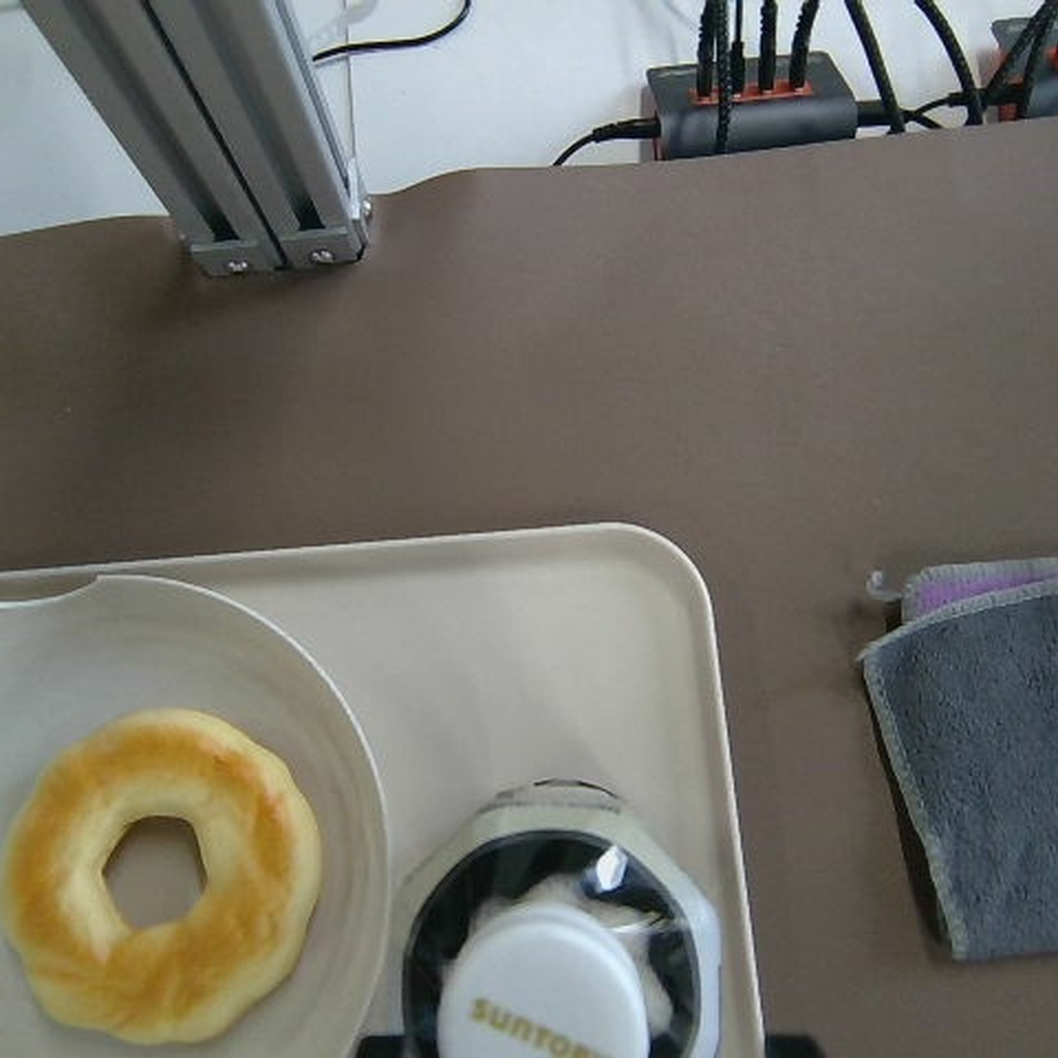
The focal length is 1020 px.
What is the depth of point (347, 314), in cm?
39.8
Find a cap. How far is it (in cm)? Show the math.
Position in the image: (549, 990)
Opposite edges: (446, 978), (640, 978)
Size in pixels = 640 − 446 = 194 px
Actual size ≈ 3.4 cm
Distance = focal length × actual size / size in pixels = 1020 × 3.4 / 194 = 17.9 cm
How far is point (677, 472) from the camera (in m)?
0.375
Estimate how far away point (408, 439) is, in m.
0.384
